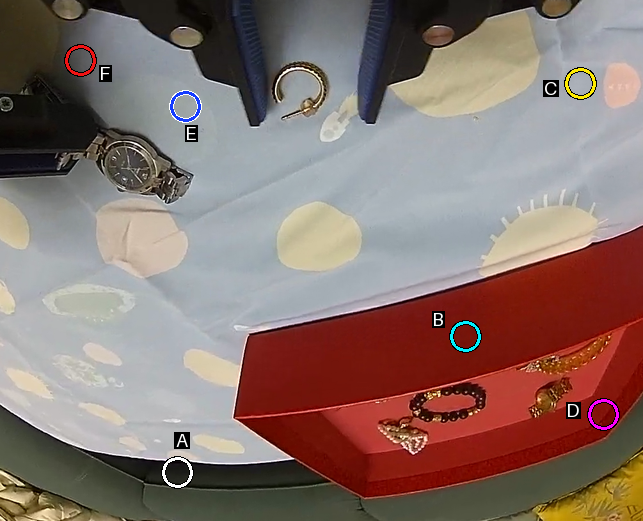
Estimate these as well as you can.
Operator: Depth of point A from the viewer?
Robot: About 0.973 m.
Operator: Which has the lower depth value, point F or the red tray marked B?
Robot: Point F.
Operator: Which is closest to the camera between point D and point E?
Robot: Point E.
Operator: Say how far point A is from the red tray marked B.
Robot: About 1.105 m.
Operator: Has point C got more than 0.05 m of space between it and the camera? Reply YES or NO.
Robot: YES.
